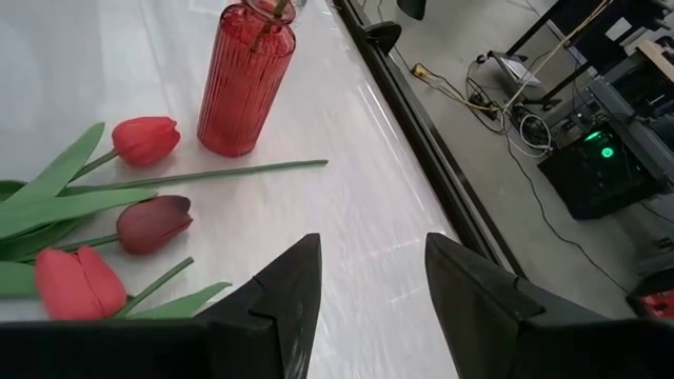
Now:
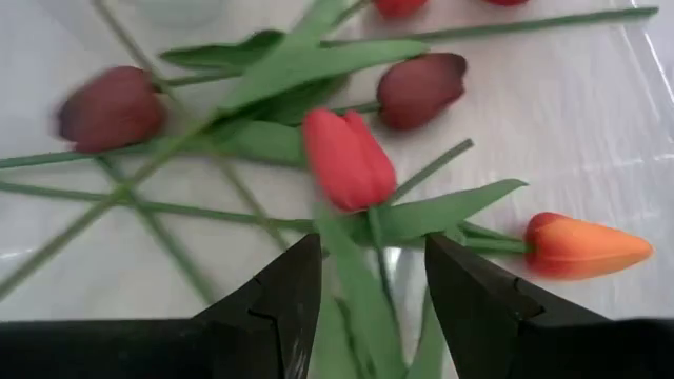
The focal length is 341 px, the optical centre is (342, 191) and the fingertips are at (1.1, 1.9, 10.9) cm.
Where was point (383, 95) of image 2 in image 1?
[120, 229]
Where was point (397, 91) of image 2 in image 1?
[129, 226]
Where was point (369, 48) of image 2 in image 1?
[104, 196]
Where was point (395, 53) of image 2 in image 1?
[127, 199]
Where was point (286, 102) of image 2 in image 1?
[21, 240]
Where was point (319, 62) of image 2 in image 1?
[53, 209]
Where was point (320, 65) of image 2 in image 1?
[53, 212]
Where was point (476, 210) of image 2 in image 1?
[195, 308]
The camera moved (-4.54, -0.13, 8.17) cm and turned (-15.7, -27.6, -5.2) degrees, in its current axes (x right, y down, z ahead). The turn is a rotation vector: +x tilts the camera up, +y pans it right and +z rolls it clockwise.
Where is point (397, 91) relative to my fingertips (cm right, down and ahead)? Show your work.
In image 1: (129, 226)
Lens distortion: small
Corrected for the turn = (129, 226) rotated by (15.7, 27.6, 5.2) degrees = (317, 122)
Parallax in x = 317 - 397 = -80 px
Pixels from centre = 317 - 342 = -25 px
Depth = (focal length × move right - pixels from centre × move ahead) / parallax = (341 × (-4.54) - (-25) × 8.17) / (-80) = (-1548.14 - (-204.25)) / (-80) = -1343.89 / (-80) = 16.8 cm
Right of the camera = (x - centre x) × depth / focal length = (397 - 342) × 16.8 / 341 = 2.7 cm
Down from the camera = (y - centre y) × depth / focal length = (91 - 191) × 16.8 / 341 = -4.9 cm
Offset = (right, down, depth) - fingertips = (2.7, -4.9, 16.8) - (1.1, 1.9, 10.9) = (1.6, -6.8, 5.9) cm
Would the fingertips close on that exact spot? no
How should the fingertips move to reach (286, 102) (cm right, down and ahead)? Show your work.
In image 1: (21, 240)
Lens distortion: small, but the parallax is too slight for a reliable depth
Depth by eye ≈ 17.0 cm
Right of the camera = (x - centre x) × depth / focal length = (286 - 342) × 17.0 / 341 = -2.8 cm
Down from the camera = (y - centre y) × depth / focal length = (102 - 191) × 17.0 / 341 = -4.4 cm
Offset = (right, down, depth) - fingertips = (-2.8, -4.4, 17.0) - (1.1, 1.9, 10.9) = (-3.9, -6.3, 6.1) cm
Would the fingertips close on that exact spot? no
